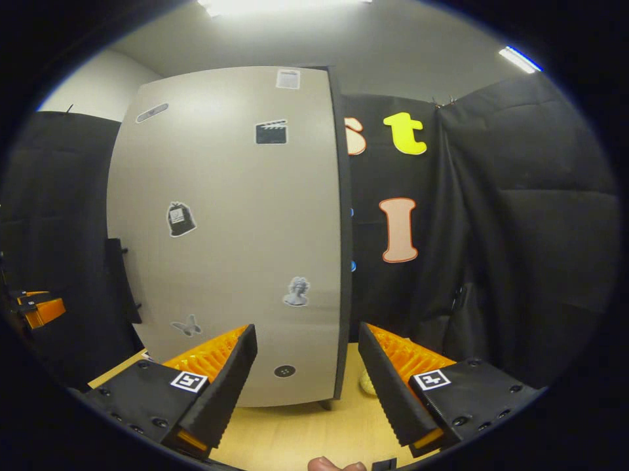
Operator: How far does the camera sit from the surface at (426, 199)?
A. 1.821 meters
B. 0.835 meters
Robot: B
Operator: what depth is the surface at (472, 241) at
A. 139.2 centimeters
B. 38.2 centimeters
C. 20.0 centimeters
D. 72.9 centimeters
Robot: D
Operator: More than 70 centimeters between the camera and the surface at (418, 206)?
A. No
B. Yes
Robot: B
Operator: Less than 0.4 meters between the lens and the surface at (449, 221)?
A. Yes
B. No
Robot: B
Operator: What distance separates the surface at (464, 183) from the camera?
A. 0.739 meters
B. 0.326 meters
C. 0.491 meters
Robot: A
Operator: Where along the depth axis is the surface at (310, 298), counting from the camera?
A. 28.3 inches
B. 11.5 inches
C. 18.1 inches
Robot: B
